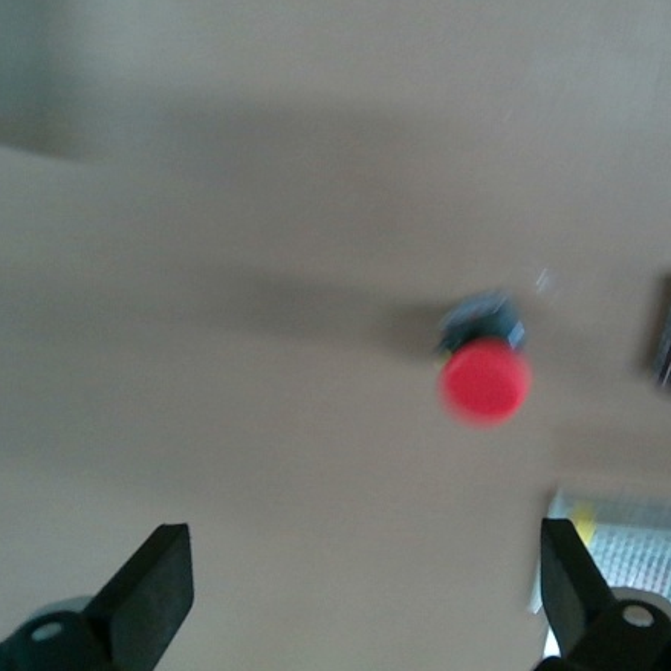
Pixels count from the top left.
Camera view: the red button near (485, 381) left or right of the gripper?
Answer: Right, I think.
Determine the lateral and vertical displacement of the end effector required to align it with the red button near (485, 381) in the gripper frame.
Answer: It's 4.6 cm right and 2.1 cm up in the gripper's frame.
